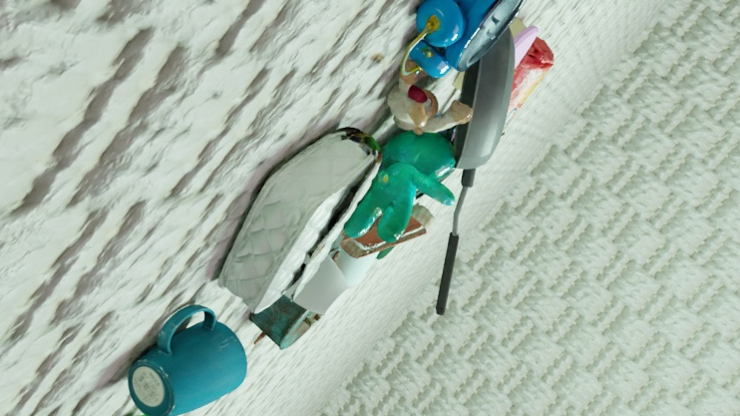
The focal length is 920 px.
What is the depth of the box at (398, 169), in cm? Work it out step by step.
Edge pixels: (359, 202), (454, 202)
True size ≈ 11.6 cm
Size in the image = 454 − 359 = 95 px
Distance from the camera = focal length × true size ÷ size in the image = 920 × 11.6 ÷ 95 = 112.3 cm
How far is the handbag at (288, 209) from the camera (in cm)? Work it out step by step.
Edge pixels: (358, 129), (247, 309)
True size ≈ 21.3 cm
Size in the image = √((358 − 247)² + (309 − 129)²) = 211 px
Distance from the camera = focal length × true size ÷ size in the image = 920 × 21.3 ÷ 211 = 92.9 cm
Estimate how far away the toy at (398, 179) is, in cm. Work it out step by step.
Edge pixels: (438, 133), (384, 242)
True size ≈ 13.3 cm
Size in the image = √((438 − 384)² + (242 − 133)²) = 122 px
Distance from the camera = focal length × true size ÷ size in the image = 920 × 13.3 ÷ 122 = 100.3 cm
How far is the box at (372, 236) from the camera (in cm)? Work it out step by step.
Edge pixels: (345, 252), (432, 214)
True size ≈ 11.5 cm
Size in the image = √((432 − 345)² + (252 − 214)²) = 95 px
Distance from the camera = focal length × true size ÷ size in the image = 920 × 11.5 ÷ 95 = 111.4 cm
